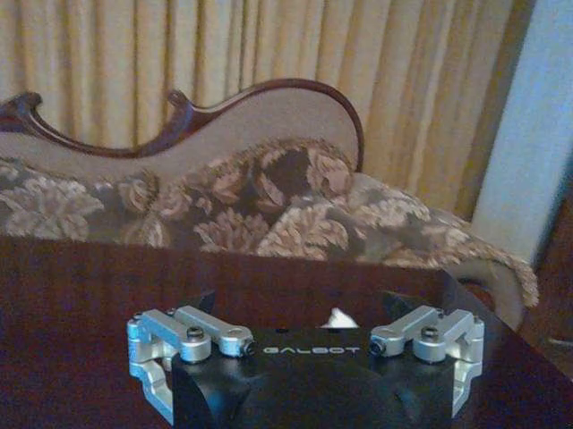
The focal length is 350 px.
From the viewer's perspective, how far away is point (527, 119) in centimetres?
156.1

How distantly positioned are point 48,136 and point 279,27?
1.252 meters

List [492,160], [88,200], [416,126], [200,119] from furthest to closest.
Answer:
[416,126], [492,160], [200,119], [88,200]

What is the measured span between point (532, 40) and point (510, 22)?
0.510m

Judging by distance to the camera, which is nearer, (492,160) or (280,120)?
(280,120)

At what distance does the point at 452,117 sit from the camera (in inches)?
83.74

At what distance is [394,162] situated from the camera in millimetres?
2168

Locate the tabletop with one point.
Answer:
(90, 287)

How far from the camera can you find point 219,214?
4.056 ft

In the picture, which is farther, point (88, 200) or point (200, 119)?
point (200, 119)

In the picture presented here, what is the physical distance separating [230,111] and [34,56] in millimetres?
1159

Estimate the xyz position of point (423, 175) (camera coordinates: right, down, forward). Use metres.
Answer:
(0.871, -0.258, 2.169)

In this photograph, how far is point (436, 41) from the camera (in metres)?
1.956

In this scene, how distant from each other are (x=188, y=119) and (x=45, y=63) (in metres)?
0.951

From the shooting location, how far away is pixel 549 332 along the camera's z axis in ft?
4.779

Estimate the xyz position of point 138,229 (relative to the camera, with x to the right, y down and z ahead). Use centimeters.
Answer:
(-53.1, 4.5, 127.9)

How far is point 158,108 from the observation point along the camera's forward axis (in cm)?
189.4

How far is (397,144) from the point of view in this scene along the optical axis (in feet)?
7.011
